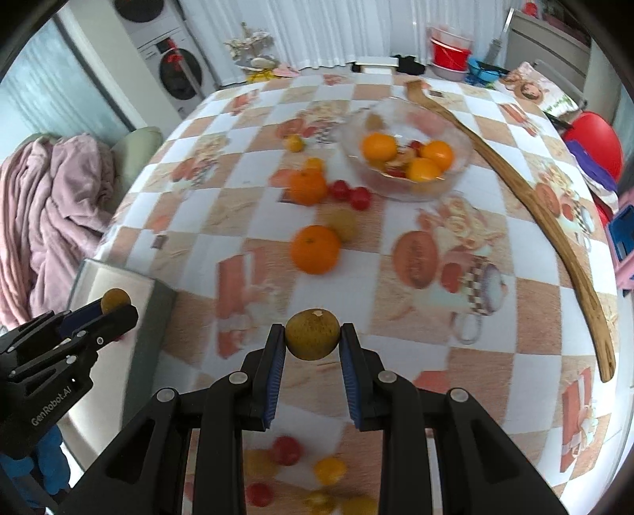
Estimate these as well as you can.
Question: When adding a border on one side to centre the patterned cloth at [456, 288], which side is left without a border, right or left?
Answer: left

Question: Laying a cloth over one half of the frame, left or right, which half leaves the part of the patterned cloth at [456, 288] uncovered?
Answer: left

